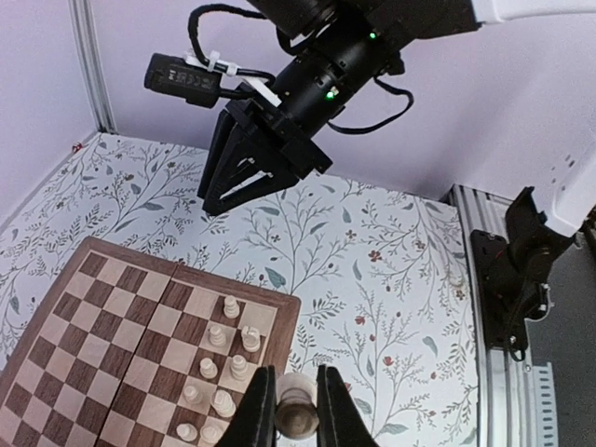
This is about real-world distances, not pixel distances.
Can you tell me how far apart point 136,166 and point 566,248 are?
62.5 centimetres

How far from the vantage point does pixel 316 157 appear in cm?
23.0

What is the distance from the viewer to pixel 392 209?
1.551 ft

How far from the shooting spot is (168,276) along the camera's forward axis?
0.327 m

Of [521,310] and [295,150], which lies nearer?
[295,150]

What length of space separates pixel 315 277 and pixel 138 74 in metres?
0.492

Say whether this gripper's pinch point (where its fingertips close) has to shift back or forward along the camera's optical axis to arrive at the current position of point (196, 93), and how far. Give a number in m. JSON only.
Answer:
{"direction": "forward", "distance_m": 0.101}

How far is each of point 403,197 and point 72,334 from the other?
0.498m

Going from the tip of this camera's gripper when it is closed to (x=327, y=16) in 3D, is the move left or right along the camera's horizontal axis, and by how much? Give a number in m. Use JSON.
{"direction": "right", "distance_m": 0.024}

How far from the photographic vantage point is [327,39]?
8.47 inches

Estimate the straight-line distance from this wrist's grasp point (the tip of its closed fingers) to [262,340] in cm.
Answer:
21.2

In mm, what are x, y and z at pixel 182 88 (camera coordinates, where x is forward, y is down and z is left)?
(189, -86, 74)

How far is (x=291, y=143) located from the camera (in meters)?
0.215

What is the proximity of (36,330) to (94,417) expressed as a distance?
0.125m

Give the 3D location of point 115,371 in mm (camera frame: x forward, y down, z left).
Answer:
(247, 146, 173)

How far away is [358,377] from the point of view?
0.297 metres

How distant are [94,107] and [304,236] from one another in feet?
1.728

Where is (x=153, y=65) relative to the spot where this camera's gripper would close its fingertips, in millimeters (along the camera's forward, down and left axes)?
(81, -150, 92)

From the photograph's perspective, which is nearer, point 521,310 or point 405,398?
point 405,398

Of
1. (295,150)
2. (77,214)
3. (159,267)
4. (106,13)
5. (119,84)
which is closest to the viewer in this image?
(295,150)

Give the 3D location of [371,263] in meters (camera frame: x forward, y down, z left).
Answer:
(0.401, 0.057, -0.098)

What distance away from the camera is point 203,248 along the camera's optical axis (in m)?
0.390

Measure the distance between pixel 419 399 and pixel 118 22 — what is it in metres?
0.727

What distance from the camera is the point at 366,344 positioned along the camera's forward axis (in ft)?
1.061

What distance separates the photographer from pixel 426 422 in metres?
0.263

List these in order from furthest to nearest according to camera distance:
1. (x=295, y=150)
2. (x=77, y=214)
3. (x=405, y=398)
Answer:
1. (x=77, y=214)
2. (x=405, y=398)
3. (x=295, y=150)
